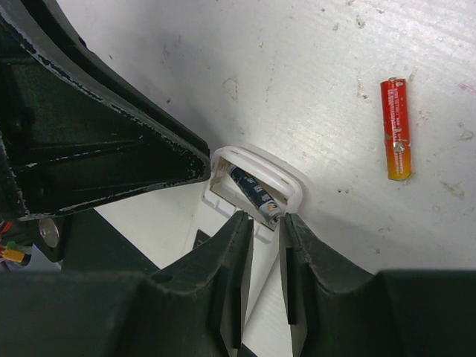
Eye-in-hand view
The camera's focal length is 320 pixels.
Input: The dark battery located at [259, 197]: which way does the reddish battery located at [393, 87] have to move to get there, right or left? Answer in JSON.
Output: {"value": "left"}
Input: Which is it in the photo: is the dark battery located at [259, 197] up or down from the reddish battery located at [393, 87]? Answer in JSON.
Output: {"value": "down"}
